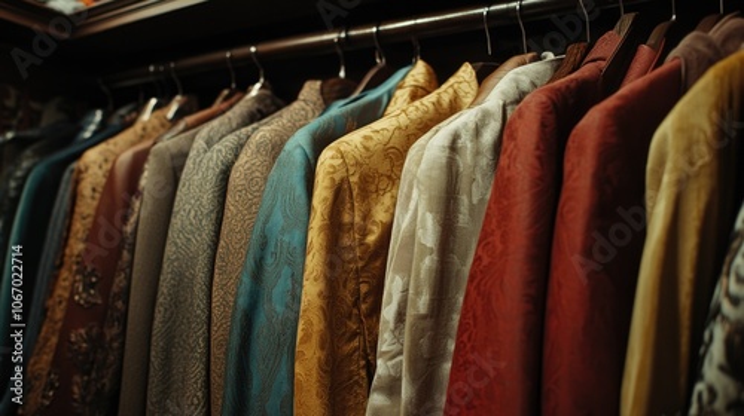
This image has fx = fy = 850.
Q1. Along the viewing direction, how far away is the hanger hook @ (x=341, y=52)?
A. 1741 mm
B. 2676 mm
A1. A.

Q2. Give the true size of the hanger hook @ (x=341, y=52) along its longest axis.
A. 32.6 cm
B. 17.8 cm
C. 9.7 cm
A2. C.

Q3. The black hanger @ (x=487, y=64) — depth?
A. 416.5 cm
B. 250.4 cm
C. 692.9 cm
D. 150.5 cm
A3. D.

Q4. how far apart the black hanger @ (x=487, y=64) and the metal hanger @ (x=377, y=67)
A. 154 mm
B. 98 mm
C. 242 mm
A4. C.

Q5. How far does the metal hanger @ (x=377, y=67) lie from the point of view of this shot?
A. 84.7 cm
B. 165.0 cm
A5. B.

